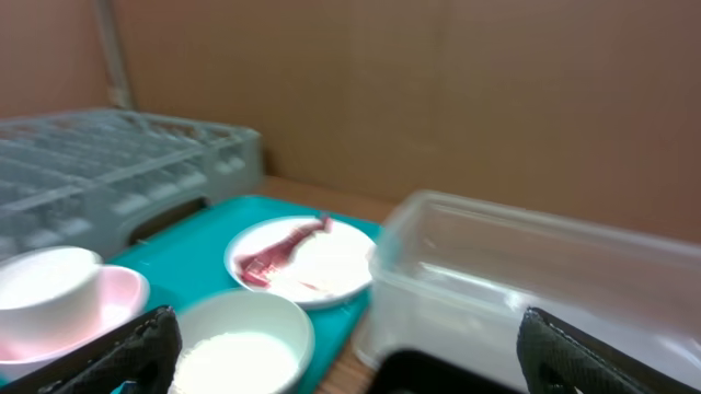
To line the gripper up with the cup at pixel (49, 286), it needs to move 0.23 meters to the left.
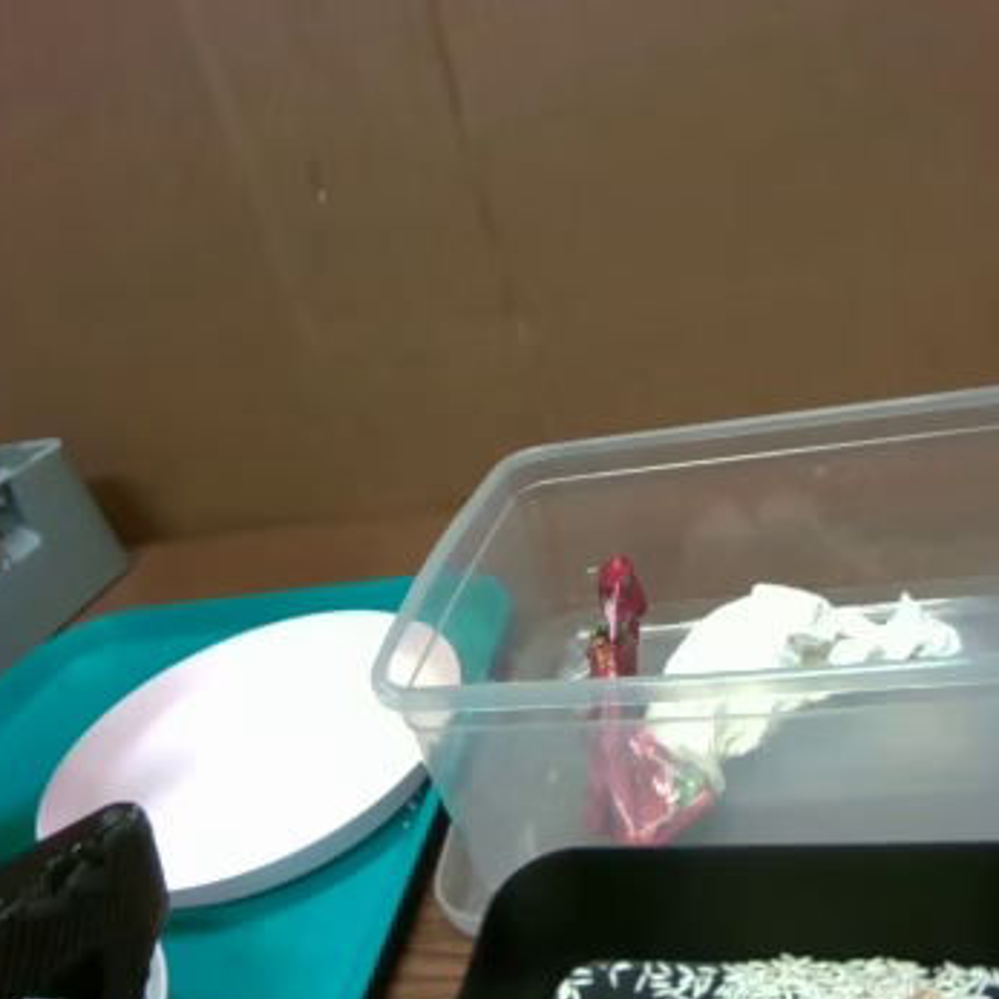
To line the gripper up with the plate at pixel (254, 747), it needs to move 0.16 meters to the left.
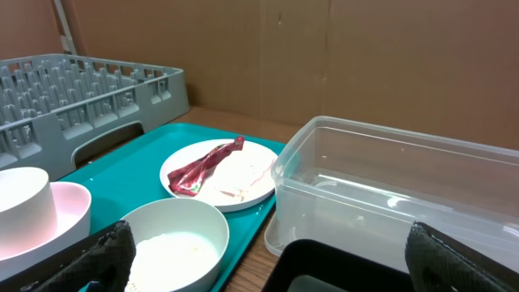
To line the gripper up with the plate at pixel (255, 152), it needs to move 0.03 meters to the left.
